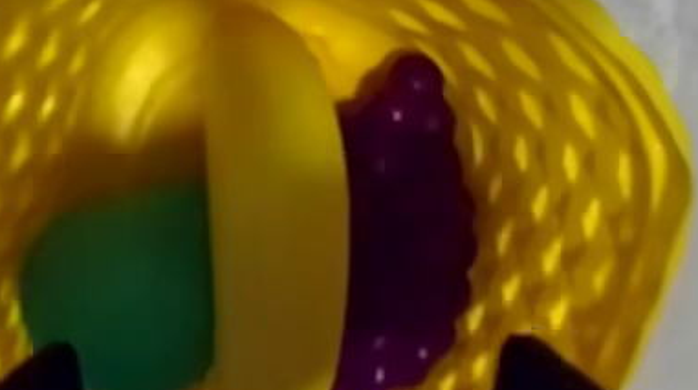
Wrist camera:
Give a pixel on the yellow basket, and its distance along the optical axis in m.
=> <563, 99>, 0.20 m
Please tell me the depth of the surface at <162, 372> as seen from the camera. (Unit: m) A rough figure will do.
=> approx. 0.19 m
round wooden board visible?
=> no
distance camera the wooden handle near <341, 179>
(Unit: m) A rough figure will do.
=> I can't answer that: there isn't a wooden handle in the photo.
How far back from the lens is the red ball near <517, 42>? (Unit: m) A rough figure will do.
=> The camera can't see the red ball from here.
